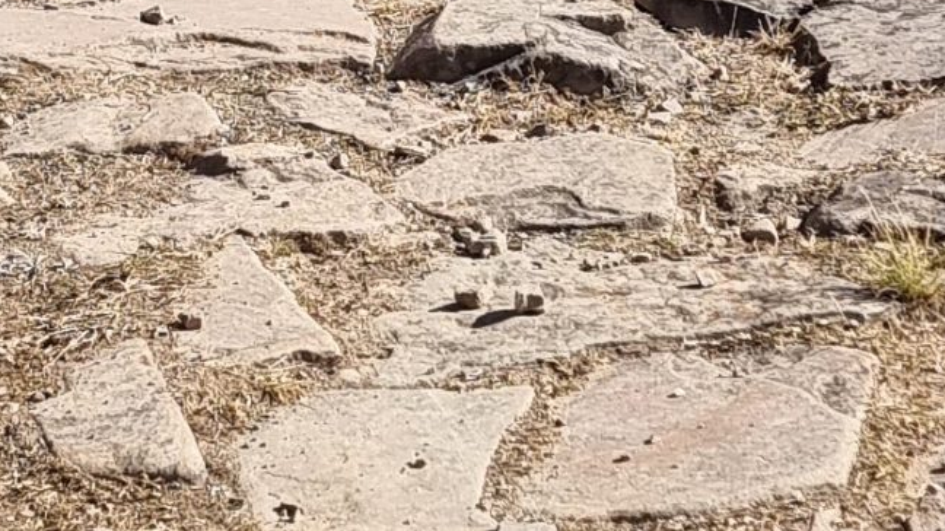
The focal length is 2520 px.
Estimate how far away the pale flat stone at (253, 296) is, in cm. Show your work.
Opposite edges: (174, 345), (340, 345)
Real size ≈ 19.6 cm
Size in the image = 340 − 174 = 166 px
Distance = focal length × real size / size in the image = 2520 × 19.6 / 166 = 297.5 cm
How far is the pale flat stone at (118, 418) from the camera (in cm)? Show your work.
Opposite edges: (125, 339), (195, 481)
Real size ≈ 17.0 cm
Size in the image = √((195 − 125)² + (481 − 339)²) = 158 px
Distance = focal length × real size / size in the image = 2520 × 17.0 / 158 = 271.1 cm
